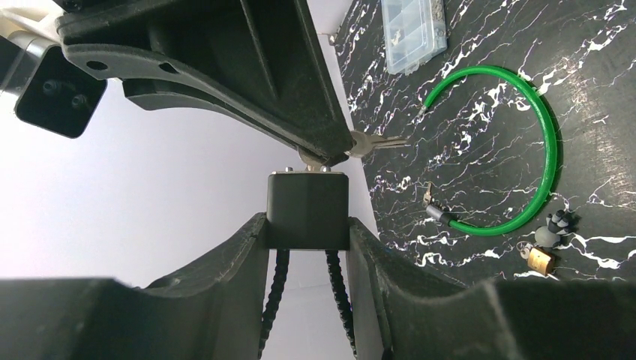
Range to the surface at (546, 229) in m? 0.411 m
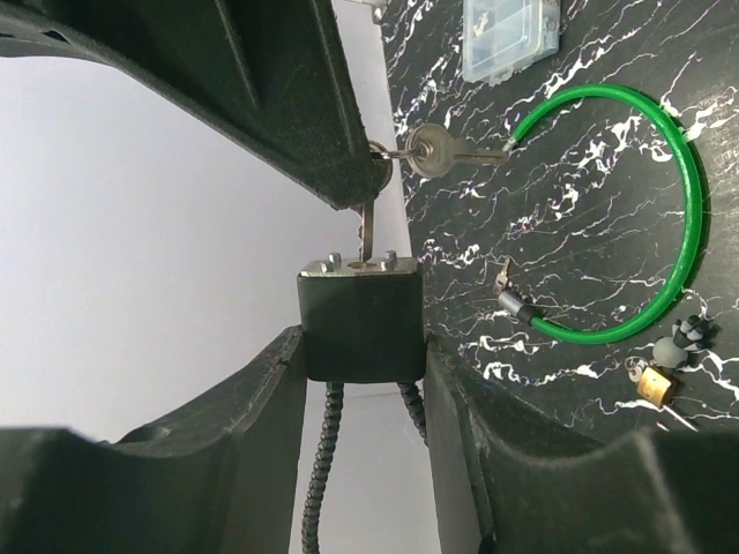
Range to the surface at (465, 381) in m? 0.101 m
